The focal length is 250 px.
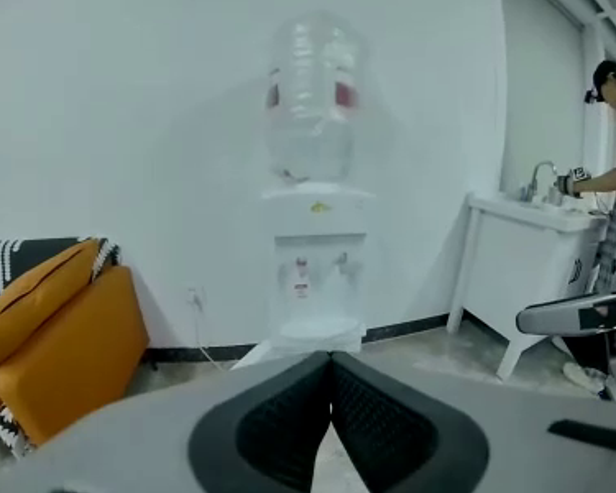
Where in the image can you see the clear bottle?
(314, 115)

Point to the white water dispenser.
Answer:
(314,280)

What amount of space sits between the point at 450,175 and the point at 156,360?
171.7 cm

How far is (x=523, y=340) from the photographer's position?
0.852 meters

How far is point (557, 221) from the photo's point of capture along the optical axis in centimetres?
66.6

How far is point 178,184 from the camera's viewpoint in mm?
877

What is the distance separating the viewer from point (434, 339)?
125.4cm

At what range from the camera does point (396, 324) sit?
126.7 centimetres

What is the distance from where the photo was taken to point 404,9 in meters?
0.761

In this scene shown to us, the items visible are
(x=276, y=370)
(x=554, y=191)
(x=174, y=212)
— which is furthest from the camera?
(x=554, y=191)

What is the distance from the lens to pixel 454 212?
110.5cm

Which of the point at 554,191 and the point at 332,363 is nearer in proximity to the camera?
the point at 332,363

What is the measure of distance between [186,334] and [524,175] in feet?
7.060

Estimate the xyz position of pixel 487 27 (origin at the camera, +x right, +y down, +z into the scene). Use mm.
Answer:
(908, -1134, 818)

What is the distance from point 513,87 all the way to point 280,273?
5.557 feet

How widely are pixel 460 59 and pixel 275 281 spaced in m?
1.275

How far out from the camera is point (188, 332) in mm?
1095

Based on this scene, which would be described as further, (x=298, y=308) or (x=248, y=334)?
(x=248, y=334)

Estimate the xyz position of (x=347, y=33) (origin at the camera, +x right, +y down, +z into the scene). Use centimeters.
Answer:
(9.7, -57.2, 53.1)
